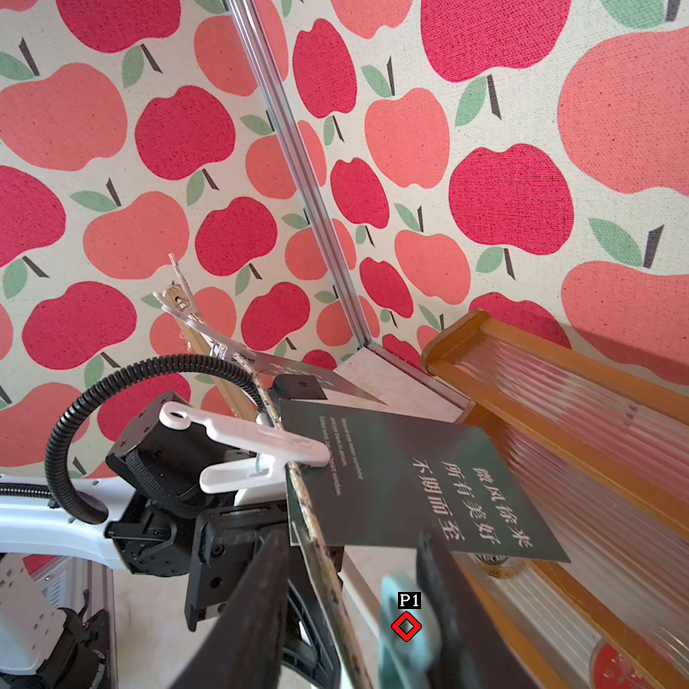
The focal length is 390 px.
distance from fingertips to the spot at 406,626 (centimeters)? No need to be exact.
2
